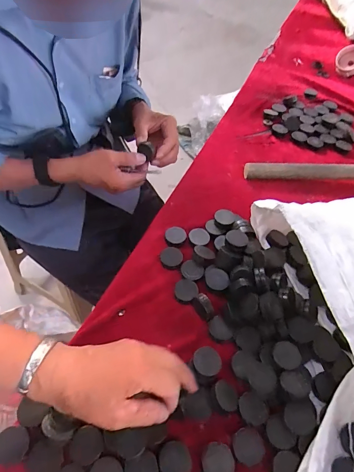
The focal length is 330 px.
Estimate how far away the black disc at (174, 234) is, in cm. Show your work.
Endpoints: (164, 236), (186, 236)
Real size ≈ 3.4 cm
Size in pixels = 186 − 164 = 22 px
Distance = focal length × real size ÷ size in pixels = 330 × 3.4 ÷ 22 = 51.0 cm
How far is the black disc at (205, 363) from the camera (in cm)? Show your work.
Endpoints: (207, 346), (207, 377)
Real size ≈ 3.6 cm
Size in pixels = 377 − 346 = 31 px
Distance = focal length × real size ÷ size in pixels = 330 × 3.6 ÷ 31 = 38.3 cm
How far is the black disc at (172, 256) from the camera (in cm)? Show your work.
Endpoints: (159, 258), (183, 258)
Real size ≈ 3.5 cm
Size in pixels = 183 − 159 = 24 px
Distance = focal length × real size ÷ size in pixels = 330 × 3.5 ÷ 24 = 48.1 cm
